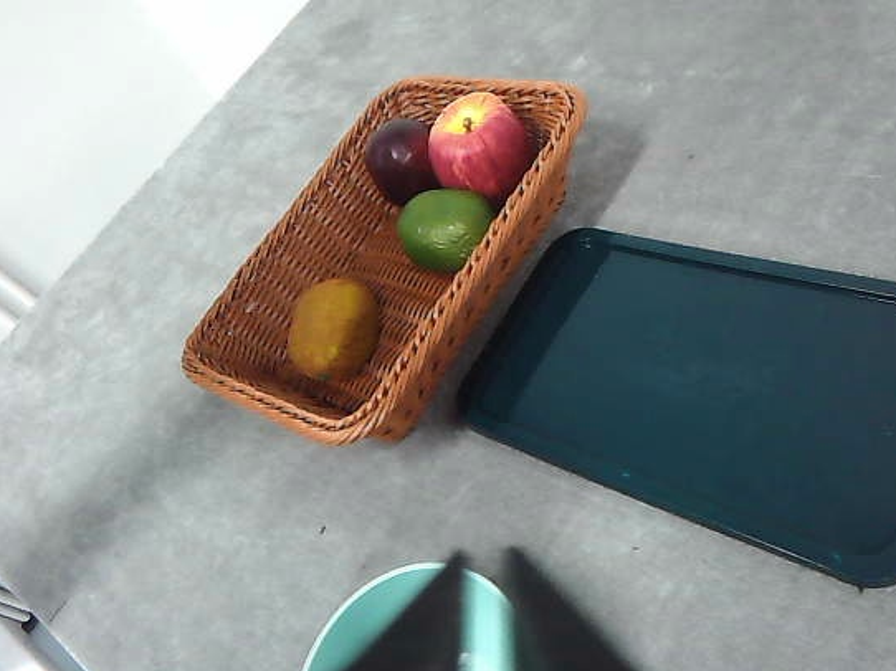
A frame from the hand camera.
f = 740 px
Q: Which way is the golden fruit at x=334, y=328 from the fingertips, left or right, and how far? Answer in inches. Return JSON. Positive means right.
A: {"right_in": -3.8}
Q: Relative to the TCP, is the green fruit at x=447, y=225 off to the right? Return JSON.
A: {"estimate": false}
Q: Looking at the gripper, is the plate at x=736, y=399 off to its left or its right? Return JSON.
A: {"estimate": "right"}
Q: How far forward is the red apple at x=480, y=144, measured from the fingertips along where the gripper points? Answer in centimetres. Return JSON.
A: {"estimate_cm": 40.6}
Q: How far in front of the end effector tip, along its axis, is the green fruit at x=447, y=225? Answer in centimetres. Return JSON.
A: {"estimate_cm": 38.2}
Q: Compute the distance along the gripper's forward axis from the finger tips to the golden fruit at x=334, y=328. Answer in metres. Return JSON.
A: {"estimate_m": 0.358}
